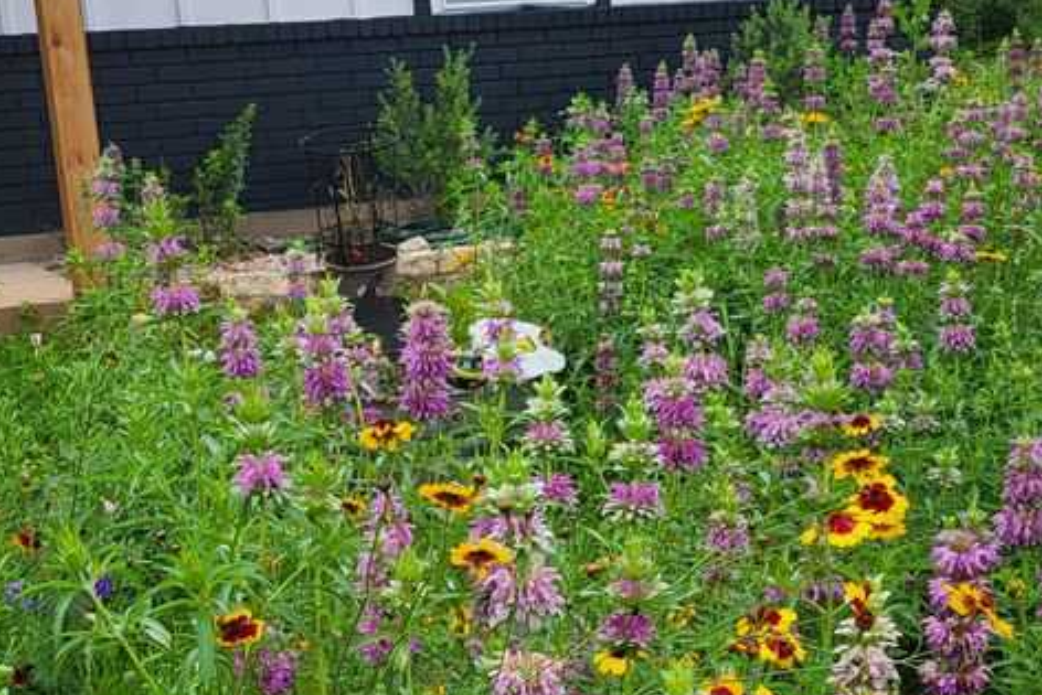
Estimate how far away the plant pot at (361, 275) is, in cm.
672.3
